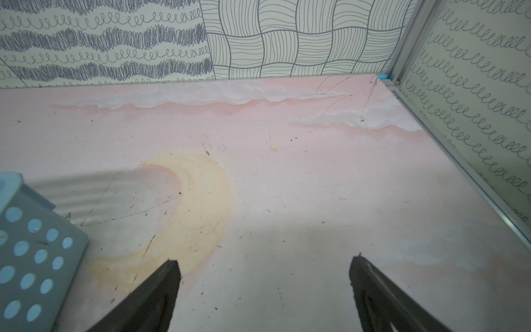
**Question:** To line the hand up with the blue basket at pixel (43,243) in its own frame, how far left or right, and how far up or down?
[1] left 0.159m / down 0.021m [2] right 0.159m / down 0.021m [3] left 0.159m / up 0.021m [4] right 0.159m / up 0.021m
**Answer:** [1]

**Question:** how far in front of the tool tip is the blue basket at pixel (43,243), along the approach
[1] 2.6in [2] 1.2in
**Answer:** [2]

